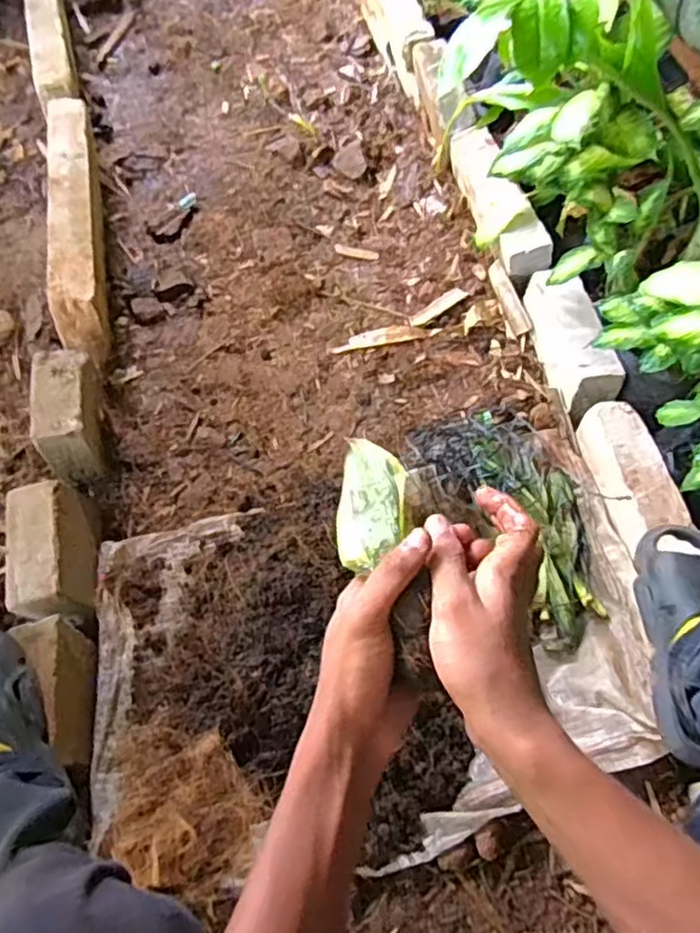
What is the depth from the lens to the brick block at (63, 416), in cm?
106.9
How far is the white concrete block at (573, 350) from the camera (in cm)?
113.2
